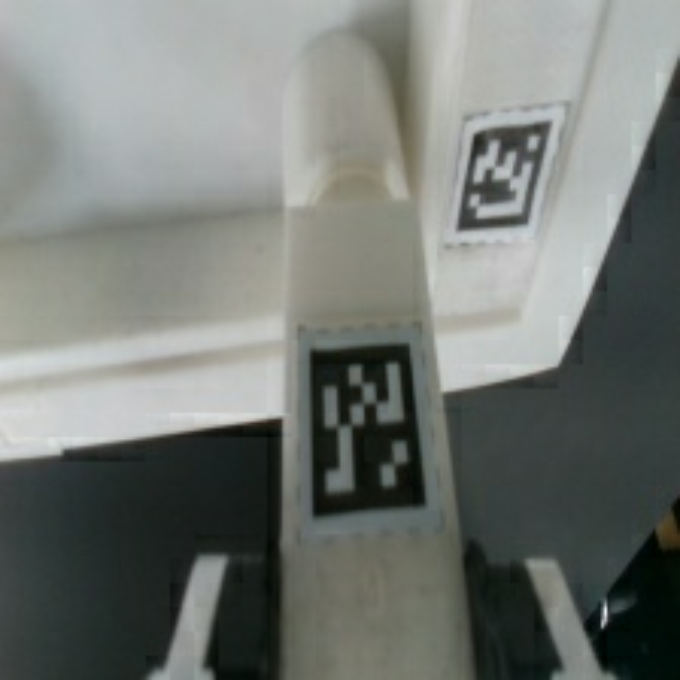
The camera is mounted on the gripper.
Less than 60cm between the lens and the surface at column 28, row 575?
yes
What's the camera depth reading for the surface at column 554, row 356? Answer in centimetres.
approx. 16.9cm
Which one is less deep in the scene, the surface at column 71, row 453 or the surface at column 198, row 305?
the surface at column 198, row 305
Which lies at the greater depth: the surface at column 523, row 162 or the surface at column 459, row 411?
the surface at column 459, row 411
